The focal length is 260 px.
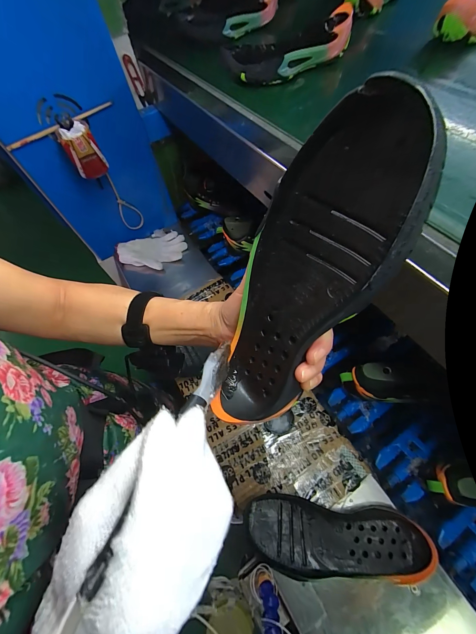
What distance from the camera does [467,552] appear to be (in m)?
0.434

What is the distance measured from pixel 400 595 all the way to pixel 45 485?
0.547 m

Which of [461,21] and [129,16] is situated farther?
[129,16]

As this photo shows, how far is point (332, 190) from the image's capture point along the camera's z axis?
155 millimetres

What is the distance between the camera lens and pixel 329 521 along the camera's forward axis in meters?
0.428

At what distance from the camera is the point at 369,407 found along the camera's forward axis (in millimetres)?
561

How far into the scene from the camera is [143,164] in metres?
0.703

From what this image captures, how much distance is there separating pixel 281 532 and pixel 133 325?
422 mm

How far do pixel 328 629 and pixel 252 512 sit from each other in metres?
0.188

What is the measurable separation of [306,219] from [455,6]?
57.4 centimetres

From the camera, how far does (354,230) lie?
152mm

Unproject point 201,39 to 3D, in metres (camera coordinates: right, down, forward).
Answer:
(-0.078, -0.593, 0.545)

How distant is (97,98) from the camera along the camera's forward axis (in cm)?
60.9

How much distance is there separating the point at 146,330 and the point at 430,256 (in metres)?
0.294

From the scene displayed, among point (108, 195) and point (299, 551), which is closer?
point (299, 551)

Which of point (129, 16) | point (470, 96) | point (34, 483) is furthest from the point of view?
point (129, 16)

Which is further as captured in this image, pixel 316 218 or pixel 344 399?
pixel 344 399

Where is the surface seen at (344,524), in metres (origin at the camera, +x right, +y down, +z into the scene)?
(0.177, 0.345, 0.425)

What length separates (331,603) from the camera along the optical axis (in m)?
0.401

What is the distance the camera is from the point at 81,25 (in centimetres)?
50.1

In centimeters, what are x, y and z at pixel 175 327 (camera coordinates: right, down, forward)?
(-7.0, 1.2, 28.5)

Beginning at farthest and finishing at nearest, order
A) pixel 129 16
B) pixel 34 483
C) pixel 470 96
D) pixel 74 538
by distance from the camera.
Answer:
1. pixel 129 16
2. pixel 470 96
3. pixel 34 483
4. pixel 74 538

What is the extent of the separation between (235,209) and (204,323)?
2.144ft
